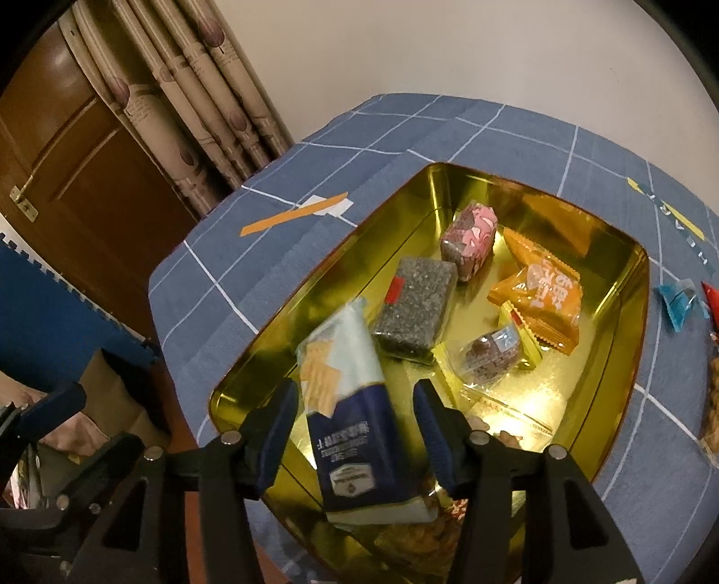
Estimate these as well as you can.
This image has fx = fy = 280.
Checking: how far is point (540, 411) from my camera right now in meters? 0.123
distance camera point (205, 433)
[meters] 0.182
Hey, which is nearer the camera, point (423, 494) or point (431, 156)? point (423, 494)
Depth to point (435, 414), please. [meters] 0.094
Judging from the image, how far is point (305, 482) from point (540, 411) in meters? 0.143
